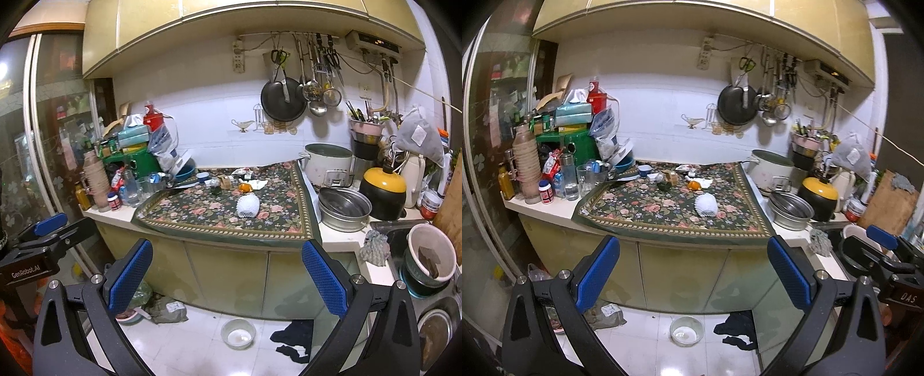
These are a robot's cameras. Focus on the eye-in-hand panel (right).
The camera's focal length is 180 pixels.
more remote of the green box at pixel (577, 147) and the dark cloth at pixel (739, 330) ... the dark cloth
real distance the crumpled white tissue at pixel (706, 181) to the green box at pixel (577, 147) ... 25.7 inches
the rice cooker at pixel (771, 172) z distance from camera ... 31.1 inches
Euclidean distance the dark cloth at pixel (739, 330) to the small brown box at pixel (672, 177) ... 40.3 inches
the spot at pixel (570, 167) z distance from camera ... 22.4 inches
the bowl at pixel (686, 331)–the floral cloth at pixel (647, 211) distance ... 31.5 inches
